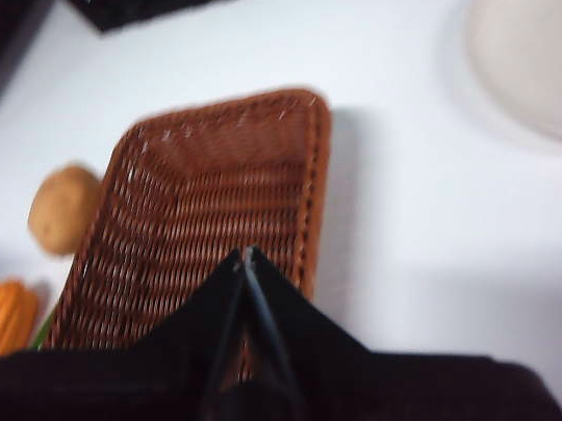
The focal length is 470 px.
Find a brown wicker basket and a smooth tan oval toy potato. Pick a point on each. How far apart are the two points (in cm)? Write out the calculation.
Brown wicker basket: at (203, 182), depth ≈ 40.9 cm
Smooth tan oval toy potato: at (67, 196), depth ≈ 42.2 cm
Offset in the image plane ≈ 12.4 cm
Depth offset = 42.2 - 40.9 = 1.3 cm
Distance = sqrt(offset in the image plane^2 + depth offset^2) = sqrt(12.4^2 + 1.3^2) = 12.5 cm
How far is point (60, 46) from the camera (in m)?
0.72
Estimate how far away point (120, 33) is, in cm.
64.8
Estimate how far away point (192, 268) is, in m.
0.37
